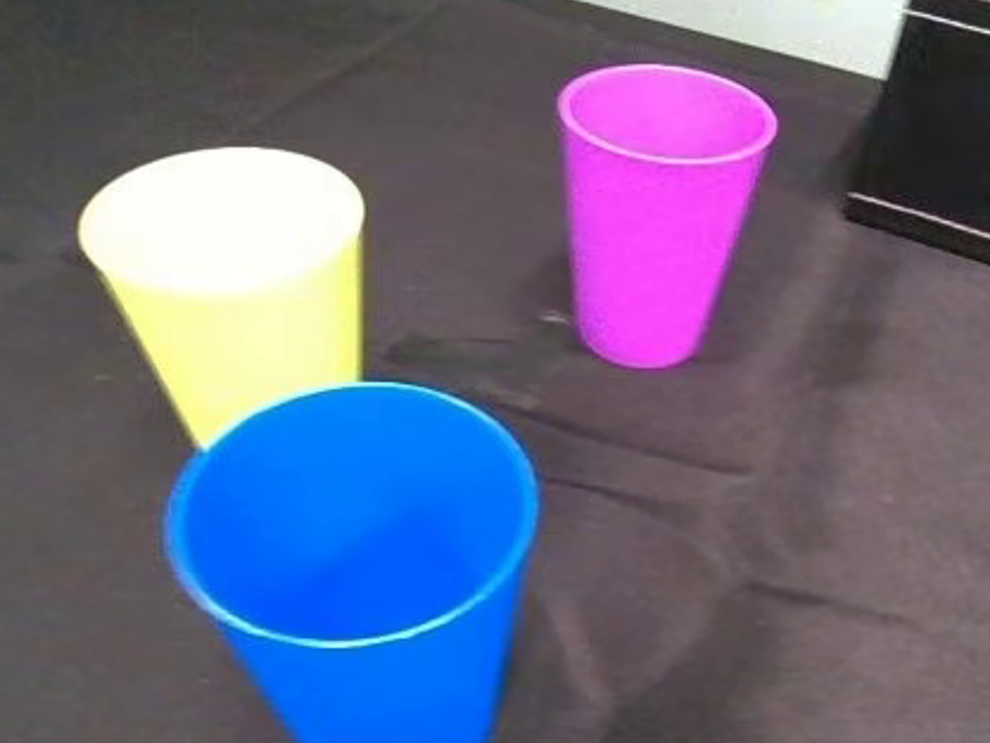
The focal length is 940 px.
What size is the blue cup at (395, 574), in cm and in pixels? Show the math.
Actual size ≈ 7.9 cm
Edge pixels: (272, 406), (496, 713)
Size in the image = √((496 − 272)² + (713 − 406)²) = 380 px
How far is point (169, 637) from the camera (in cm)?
24.0
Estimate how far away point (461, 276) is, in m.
0.352
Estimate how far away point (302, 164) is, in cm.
24.3
